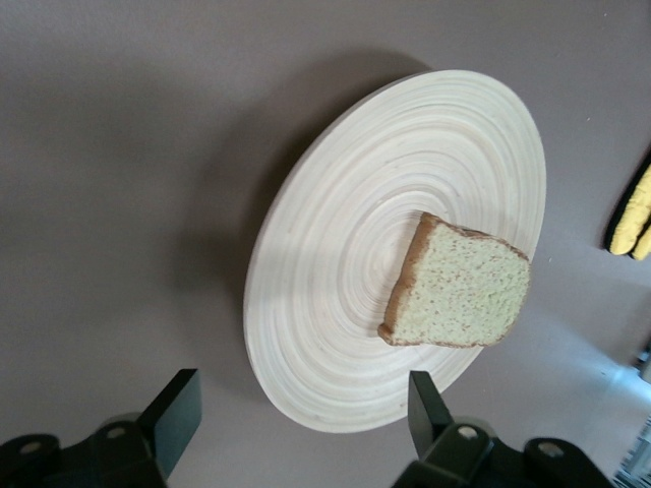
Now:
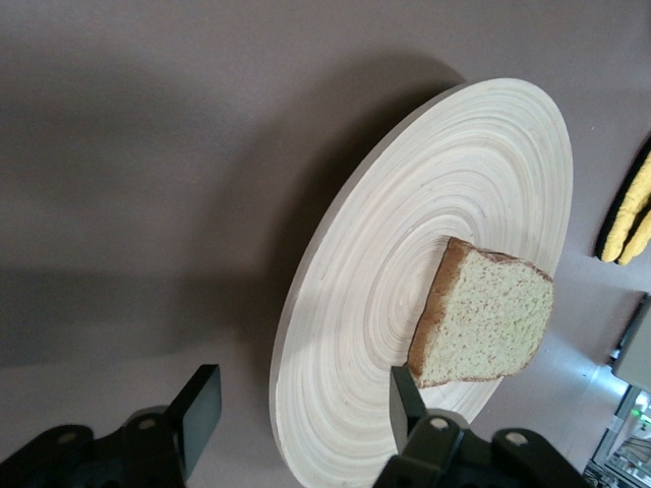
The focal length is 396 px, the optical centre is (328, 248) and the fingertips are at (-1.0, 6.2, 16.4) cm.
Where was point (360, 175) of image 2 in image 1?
[315, 146]
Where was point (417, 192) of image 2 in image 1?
[383, 168]
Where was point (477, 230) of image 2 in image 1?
[452, 208]
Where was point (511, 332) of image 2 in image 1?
[485, 304]
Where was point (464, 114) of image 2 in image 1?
[420, 100]
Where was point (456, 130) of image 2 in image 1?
[414, 114]
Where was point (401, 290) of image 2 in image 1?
[374, 256]
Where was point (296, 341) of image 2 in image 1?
[266, 285]
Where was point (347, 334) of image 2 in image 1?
[320, 288]
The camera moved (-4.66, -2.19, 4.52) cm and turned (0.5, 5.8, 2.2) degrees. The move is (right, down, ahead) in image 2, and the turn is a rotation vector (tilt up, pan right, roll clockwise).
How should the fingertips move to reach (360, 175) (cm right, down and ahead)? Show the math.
In image 1: (315, 146)
Lens distortion: small
Corrected for the turn = (315, 146) rotated by (-0.5, -5.8, -2.2) degrees = (271, 150)
Disparity in x = 271 − 360 = -89 px
Pixels from centre = 271 − 328 = -57 px
Depth = (focal length × move right − pixels from centre × move ahead) / disparity = (396 × (-4.66) − (-57) × 4.52) / (-89) = (-1845.36 − (-257.64)) / (-89) = -1587.72 / (-89) = 17.8 cm
Right of the camera = (x − centre x) × depth / focal length = (360 − 328) × 17.8 / 396 = 1.4 cm
Down from the camera = (y − centre y) × depth / focal length = (175 − 248) × 17.8 / 396 = -3.3 cm
Offset = (right, down, depth) − fingertips = (1.4, -3.3, 17.8) − (-1.0, 6.2, 16.4) = (2.4, -9.5, 1.4) cm
Between the fingers? no
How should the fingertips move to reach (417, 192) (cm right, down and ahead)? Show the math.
In image 1: (383, 168)
Lens distortion: small
Corrected for the turn = (383, 168) rotated by (-0.5, -5.8, -2.2) degrees = (340, 171)
Disparity in x = 340 − 417 = -77 px
Pixels from centre = 340 − 328 = 12 px
Depth = (focal length × move right − pixels from centre × move ahead) / disparity = (396 × (-4.66) − 12 × 4.52) / (-77) = (-1845.36 − 54.24) / (-77) = -1899.6 / (-77) = 24.7 cm
Right of the camera = (x − centre x) × depth / focal length = (417 − 328) × 24.7 / 396 = 5.6 cm
Down from the camera = (y − centre y) × depth / focal length = (192 − 248) × 24.7 / 396 = -3.5 cm
Offset = (right, down, depth) − fingertips = (5.6, -3.5, 24.7) − (-1.0, 6.2, 16.4) = (6.6, -9.7, 8.3) cm
Between the fingers? no
